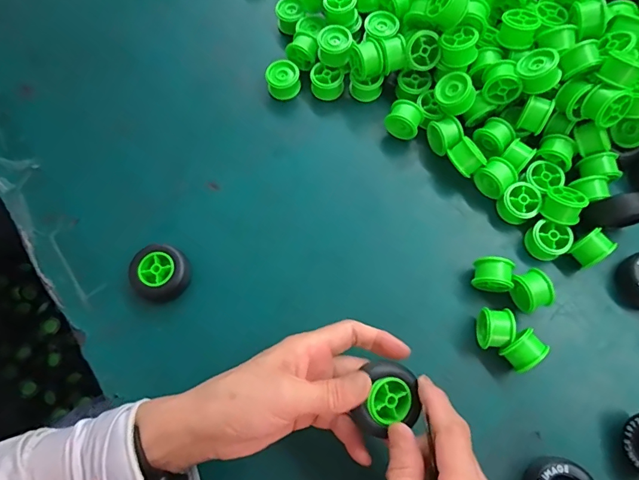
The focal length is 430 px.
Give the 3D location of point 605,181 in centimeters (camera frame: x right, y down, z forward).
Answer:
(25.4, -5.2, 38.0)

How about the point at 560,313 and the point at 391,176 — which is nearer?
the point at 560,313

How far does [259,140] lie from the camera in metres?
0.440

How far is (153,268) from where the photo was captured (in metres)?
0.372

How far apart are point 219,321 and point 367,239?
0.516ft

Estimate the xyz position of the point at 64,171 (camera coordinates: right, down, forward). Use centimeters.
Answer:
(-25.2, -6.7, 43.0)

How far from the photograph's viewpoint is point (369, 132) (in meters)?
0.448

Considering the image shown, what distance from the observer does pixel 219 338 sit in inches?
14.81

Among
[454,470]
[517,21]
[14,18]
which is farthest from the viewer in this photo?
[14,18]

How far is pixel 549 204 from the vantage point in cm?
38.2

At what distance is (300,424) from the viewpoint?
315 millimetres

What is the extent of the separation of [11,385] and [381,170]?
3.111 feet

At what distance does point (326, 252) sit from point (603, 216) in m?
0.242

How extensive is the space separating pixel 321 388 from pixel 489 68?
318 millimetres

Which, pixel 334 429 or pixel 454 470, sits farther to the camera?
pixel 334 429

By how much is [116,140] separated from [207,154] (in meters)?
0.095

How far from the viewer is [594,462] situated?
33.3 cm

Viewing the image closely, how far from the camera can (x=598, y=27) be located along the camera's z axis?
1.235ft

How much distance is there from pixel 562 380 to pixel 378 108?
308 mm

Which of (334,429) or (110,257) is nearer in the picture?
(334,429)

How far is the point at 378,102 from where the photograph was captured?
1.491 ft

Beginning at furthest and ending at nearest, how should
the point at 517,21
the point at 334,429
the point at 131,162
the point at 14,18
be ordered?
the point at 14,18, the point at 131,162, the point at 517,21, the point at 334,429

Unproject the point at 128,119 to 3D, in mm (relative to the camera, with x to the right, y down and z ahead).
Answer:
(-194, -122, 441)
